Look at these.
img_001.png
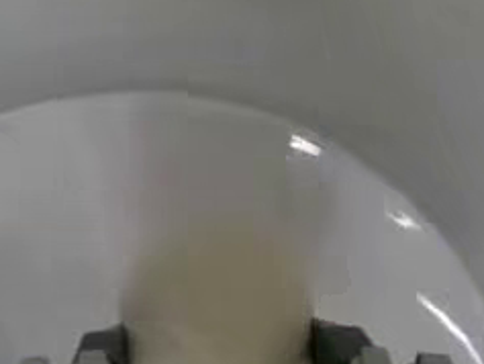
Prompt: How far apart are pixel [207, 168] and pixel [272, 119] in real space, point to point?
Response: 30 millimetres.

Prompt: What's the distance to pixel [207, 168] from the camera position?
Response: 252 millimetres.

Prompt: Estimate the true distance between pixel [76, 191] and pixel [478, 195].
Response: 174 millimetres.

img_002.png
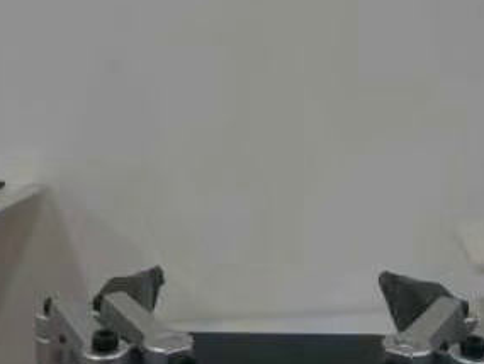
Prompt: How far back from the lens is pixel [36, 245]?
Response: 759 millimetres.

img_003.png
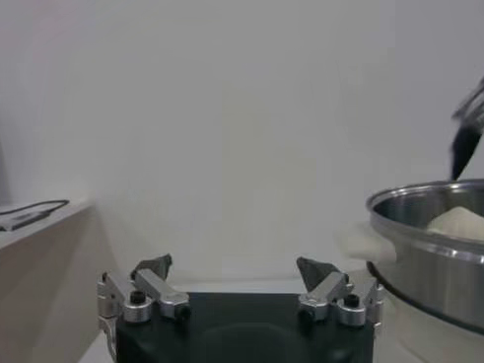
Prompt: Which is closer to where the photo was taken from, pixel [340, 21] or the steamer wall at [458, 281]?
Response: The steamer wall at [458, 281].

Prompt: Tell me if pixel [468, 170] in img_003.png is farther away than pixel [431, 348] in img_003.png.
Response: Yes.

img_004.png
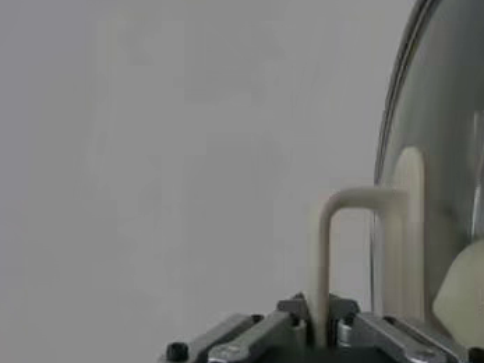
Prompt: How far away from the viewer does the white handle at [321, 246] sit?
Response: 206 millimetres.

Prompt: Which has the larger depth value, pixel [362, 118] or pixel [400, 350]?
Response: Pixel [362, 118].

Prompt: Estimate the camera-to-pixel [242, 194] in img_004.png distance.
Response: 506 millimetres.

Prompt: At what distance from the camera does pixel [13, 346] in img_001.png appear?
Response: 240 millimetres.

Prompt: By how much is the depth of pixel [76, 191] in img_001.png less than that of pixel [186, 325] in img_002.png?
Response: 489 millimetres.

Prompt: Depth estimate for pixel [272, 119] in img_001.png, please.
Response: 252 millimetres.

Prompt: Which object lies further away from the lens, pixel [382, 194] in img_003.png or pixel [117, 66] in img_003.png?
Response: Pixel [117, 66] in img_003.png.

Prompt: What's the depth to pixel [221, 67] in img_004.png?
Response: 510 millimetres.

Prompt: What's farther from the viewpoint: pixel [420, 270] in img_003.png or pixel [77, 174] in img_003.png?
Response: Pixel [77, 174] in img_003.png.

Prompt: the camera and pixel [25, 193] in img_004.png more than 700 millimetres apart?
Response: No.

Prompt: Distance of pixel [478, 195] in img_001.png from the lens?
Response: 301 millimetres.

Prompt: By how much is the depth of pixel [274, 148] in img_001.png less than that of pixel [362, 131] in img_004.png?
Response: 240 millimetres.

